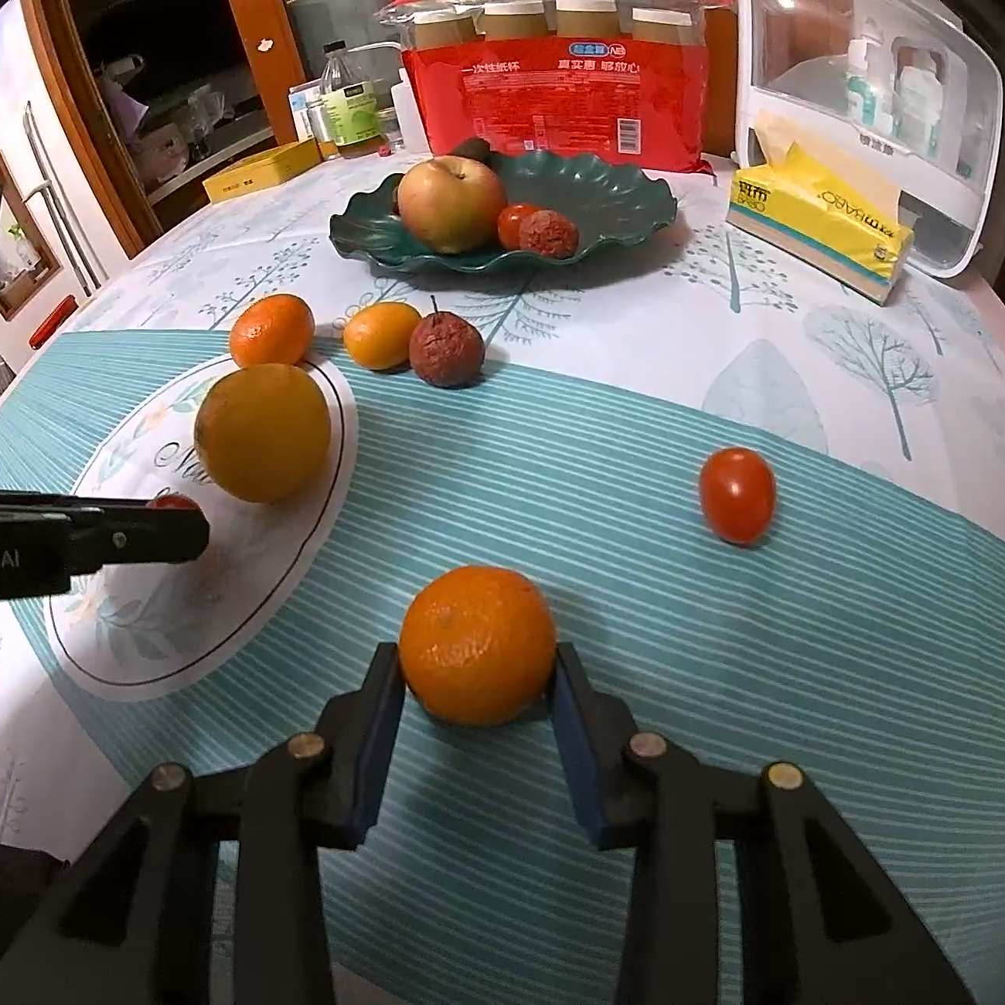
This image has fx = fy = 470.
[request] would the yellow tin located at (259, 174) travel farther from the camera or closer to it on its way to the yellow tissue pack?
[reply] closer
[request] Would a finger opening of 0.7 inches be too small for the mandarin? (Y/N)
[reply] Y
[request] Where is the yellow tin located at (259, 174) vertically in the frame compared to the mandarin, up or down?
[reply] up
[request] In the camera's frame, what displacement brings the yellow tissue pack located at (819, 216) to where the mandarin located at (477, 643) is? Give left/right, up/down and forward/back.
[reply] left by 9.1 inches, down by 9.3 inches, back by 3.8 inches
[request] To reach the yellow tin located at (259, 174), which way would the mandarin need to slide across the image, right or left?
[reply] left
